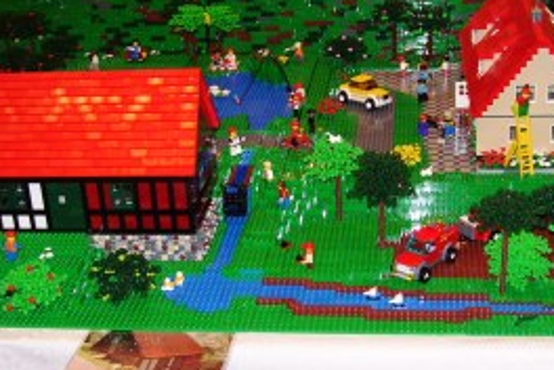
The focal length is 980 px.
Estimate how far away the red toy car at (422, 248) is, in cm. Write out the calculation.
Edges: (395, 252), (458, 252)
Actual size ~ 8.1 cm
Apparent size = 458 - 395 = 63 px
Distance from the camera = focal length * actual size / apparent size = 980 * 8.1 / 63 = 126.0 cm
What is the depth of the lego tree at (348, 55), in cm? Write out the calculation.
Edges: (327, 39), (361, 70)
Actual size ~ 8.7 cm
Apparent size = sqrt((361 - 327)**2 + (70 - 39)**2) = 46 px
Distance from the camera = focal length * actual size / apparent size = 980 * 8.7 / 46 = 185.3 cm
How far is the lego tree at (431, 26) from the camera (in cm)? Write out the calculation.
Edges: (429, 4), (429, 59)
Actual size ~ 11.3 cm
Apparent size = 59 - 4 = 55 px
Distance from the camera = focal length * actual size / apparent size = 980 * 11.3 / 55 = 201.3 cm
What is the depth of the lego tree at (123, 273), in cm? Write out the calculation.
Edges: (88, 276), (157, 276)
Actual size ~ 8.5 cm
Apparent size = 157 - 88 = 69 px
Distance from the camera = focal length * actual size / apparent size = 980 * 8.5 / 69 = 120.7 cm
